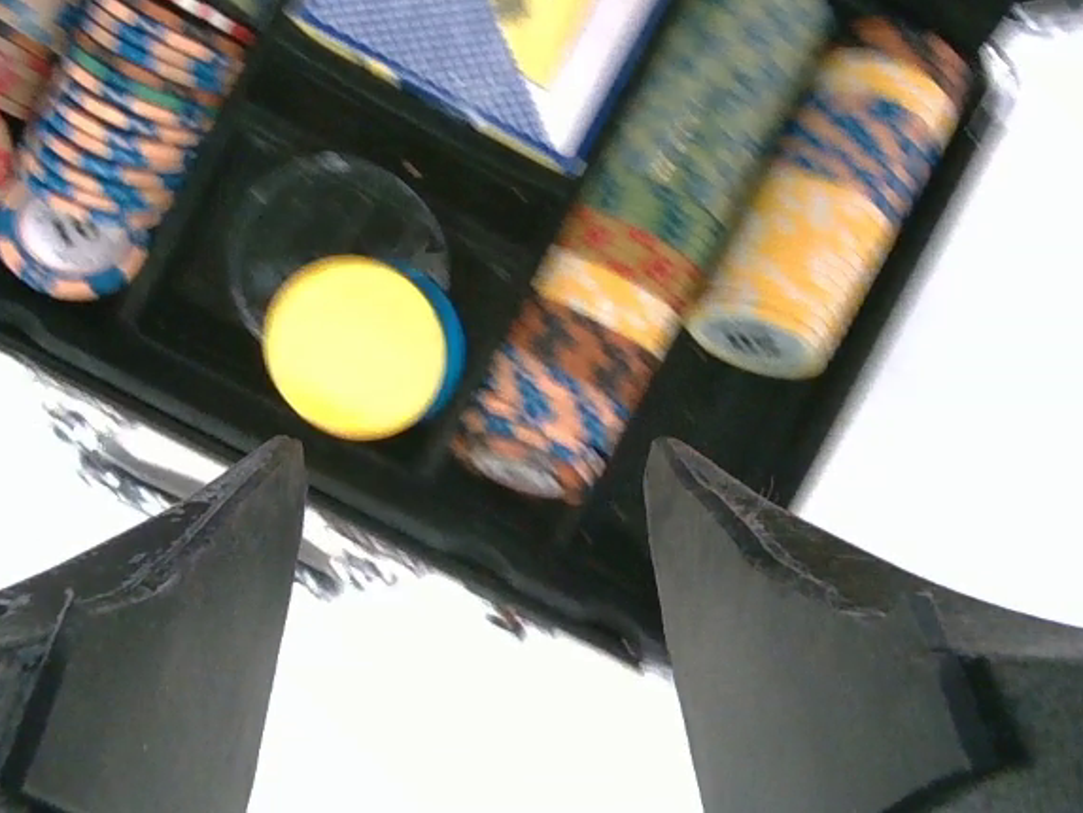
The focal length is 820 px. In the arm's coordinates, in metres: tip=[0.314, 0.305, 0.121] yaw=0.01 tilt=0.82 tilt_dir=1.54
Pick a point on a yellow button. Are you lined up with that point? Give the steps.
Yellow button: pixel (352, 339)
Going straight down, the gripper lands at: (465, 394)
Error right in the image ≈ -0.032 m
Error up in the image ≈ 0.016 m
Image right, in the arm's axes = (cos(yaw), sin(yaw)) = (cos(0.01), sin(0.01)) = (1.000, 0.010)
Image up, in the arm's axes = (-sin(yaw), cos(yaw)) = (-0.010, 1.000)
Move = error right · image right + error up · image up = -0.032 · (1.000, 0.010) + 0.016 · (-0.010, 1.000) = (-0.032, 0.016) m
Target = tip + move = (0.314, 0.305) + (-0.032, 0.016) = (0.282, 0.321) m
Length of the move = √((-0.032)² + 0.016²) = 0.036 m
Lined up (within 0.02 m)? 0.036 ≥ 0.02, so no
